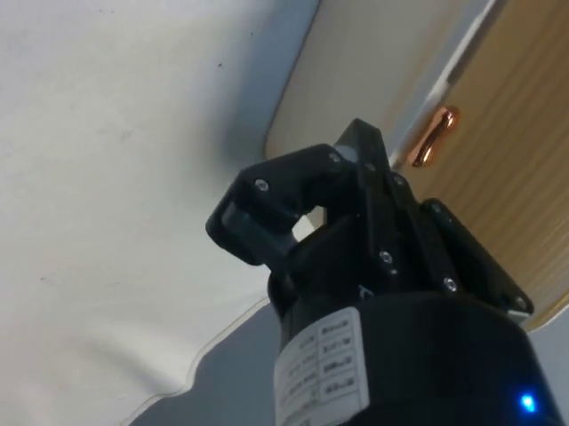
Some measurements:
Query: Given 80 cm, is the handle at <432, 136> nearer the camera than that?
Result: Yes.
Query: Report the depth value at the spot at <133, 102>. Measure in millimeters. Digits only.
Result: 380
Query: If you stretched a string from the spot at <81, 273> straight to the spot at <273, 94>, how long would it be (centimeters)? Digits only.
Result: 23.1
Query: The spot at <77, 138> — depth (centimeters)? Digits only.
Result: 37.6
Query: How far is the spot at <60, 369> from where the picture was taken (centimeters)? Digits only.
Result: 57.6
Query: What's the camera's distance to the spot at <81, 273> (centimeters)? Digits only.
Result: 48.2
